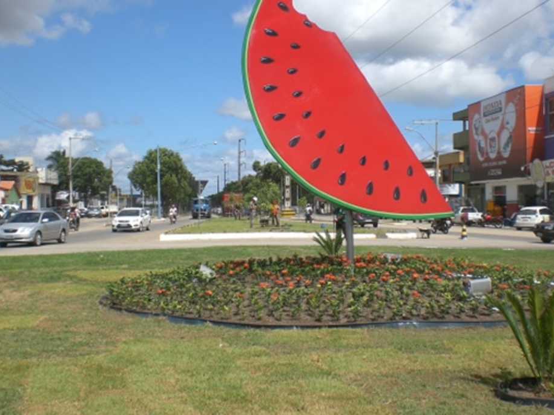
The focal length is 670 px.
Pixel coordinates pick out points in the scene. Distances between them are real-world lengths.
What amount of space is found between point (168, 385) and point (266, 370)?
3.04 ft

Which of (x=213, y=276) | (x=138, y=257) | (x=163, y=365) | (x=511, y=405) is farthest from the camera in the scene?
(x=138, y=257)

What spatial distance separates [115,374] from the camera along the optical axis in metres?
5.94

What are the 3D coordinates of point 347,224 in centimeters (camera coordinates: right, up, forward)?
(121, -30, 1144)

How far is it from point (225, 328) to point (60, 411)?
10.2ft

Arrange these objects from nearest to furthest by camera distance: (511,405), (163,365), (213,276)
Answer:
(511,405) → (163,365) → (213,276)

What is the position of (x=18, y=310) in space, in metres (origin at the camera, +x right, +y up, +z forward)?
(-3.73, -1.49, 9.61)

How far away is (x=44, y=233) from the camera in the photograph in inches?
1119

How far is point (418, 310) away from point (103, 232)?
3681cm

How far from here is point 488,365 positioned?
20.3 ft

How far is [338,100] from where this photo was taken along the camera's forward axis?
37.4ft

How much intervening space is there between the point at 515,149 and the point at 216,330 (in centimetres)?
5090

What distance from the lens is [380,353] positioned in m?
6.58

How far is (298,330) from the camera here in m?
7.68

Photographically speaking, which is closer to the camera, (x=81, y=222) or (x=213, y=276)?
(x=213, y=276)

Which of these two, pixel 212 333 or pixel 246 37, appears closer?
pixel 212 333

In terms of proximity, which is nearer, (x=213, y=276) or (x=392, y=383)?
(x=392, y=383)

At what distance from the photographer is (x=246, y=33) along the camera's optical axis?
10827mm

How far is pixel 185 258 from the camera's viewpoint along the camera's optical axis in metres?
18.4

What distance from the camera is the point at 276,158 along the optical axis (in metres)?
10.7

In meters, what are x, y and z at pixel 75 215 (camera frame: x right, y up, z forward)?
(-13.59, -0.51, 45.09)

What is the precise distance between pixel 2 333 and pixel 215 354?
2.88 metres

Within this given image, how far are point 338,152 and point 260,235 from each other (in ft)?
62.5
